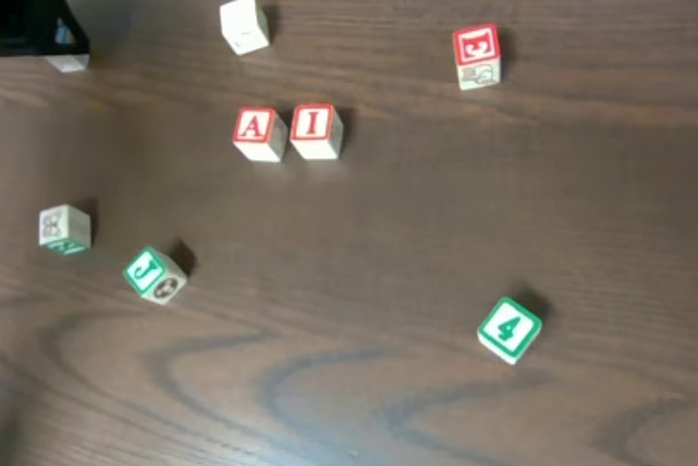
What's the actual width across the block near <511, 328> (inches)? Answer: About 1.1 inches across.
